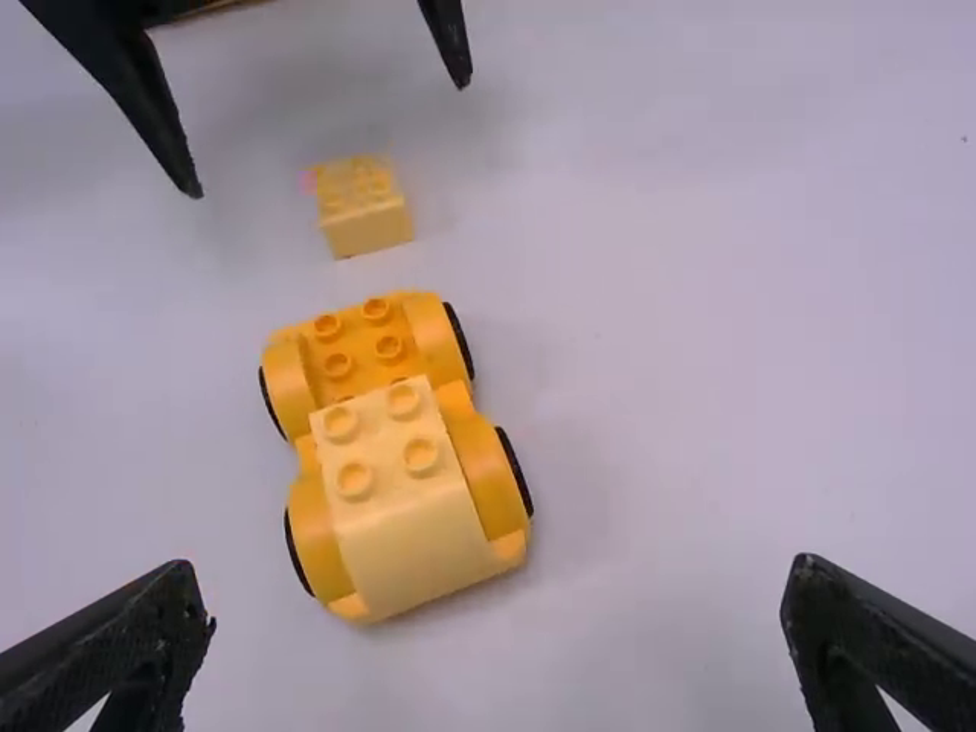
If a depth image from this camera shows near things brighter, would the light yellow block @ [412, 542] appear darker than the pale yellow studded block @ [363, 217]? No
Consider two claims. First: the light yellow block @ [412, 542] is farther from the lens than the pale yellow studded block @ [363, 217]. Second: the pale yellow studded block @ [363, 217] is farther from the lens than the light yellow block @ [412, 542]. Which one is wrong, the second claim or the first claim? The first claim
